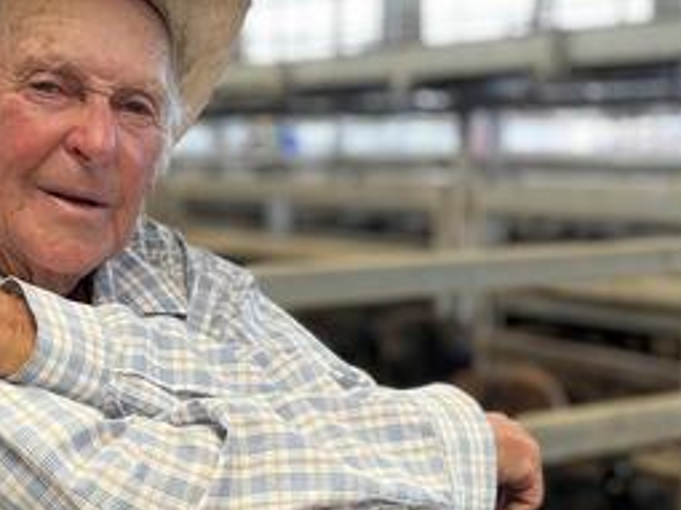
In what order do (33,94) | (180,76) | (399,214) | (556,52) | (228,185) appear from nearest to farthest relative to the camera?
(33,94) < (180,76) < (556,52) < (228,185) < (399,214)

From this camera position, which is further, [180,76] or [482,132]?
[482,132]

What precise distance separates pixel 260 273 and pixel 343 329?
4057mm

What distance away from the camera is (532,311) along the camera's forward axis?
25.7ft

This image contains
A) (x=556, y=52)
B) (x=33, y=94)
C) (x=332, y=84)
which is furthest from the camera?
(x=332, y=84)

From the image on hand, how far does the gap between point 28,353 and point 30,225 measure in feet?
0.77

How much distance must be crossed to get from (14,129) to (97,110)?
81 millimetres

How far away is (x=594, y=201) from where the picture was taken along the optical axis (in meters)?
6.86

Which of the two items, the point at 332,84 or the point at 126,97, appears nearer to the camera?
the point at 126,97

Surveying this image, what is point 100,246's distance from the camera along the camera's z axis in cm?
129

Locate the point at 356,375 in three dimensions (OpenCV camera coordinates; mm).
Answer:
(17, 127, 1386)

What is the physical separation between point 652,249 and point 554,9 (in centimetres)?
412

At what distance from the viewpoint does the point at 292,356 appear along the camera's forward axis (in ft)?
4.34

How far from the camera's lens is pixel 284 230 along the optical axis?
361 inches

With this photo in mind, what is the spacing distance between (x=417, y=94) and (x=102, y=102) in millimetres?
7446

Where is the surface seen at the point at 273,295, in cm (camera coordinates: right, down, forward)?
(-12, 7, 244)

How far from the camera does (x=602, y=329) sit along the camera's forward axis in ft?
26.6

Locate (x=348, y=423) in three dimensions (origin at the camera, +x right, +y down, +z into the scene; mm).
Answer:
(7, 145, 1128)

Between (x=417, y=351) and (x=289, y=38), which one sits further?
(x=289, y=38)

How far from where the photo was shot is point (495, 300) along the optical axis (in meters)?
7.79

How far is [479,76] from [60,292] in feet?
15.1

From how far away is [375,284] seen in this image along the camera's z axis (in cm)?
269

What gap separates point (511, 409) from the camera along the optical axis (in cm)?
499
